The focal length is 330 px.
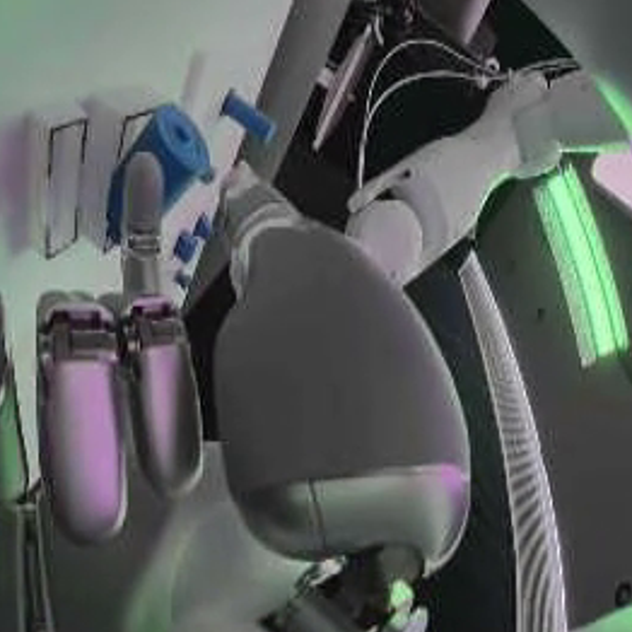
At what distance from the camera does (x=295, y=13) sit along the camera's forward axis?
0.936ft

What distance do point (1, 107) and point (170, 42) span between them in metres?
0.091

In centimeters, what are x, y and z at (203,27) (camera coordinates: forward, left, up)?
(14.2, 5.3, 12.7)

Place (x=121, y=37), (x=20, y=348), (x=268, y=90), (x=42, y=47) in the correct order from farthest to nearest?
(x=268, y=90) → (x=20, y=348) → (x=121, y=37) → (x=42, y=47)

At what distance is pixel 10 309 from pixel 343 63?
5.913 feet

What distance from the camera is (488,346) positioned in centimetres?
299.4

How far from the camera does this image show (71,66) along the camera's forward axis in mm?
76

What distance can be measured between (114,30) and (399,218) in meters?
0.316

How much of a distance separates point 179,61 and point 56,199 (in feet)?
0.301

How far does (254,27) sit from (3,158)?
20.1cm

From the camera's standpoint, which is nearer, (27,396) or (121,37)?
(121,37)

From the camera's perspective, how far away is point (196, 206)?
28.5cm

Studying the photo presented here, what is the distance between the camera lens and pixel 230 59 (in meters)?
0.193

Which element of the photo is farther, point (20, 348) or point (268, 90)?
point (268, 90)

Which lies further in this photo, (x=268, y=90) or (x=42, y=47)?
(x=268, y=90)

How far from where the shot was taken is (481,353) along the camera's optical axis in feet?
10.012

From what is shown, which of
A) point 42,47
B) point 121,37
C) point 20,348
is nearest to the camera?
point 42,47

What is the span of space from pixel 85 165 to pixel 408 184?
13.91 inches

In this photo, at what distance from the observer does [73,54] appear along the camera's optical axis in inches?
2.91

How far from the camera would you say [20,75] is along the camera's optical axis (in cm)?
5.8

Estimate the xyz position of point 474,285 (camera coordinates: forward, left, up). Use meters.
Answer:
(3.524, -1.758, 0.215)

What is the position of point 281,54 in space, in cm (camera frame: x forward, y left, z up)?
(30.9, 2.4, 22.6)

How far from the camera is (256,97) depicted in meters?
0.302
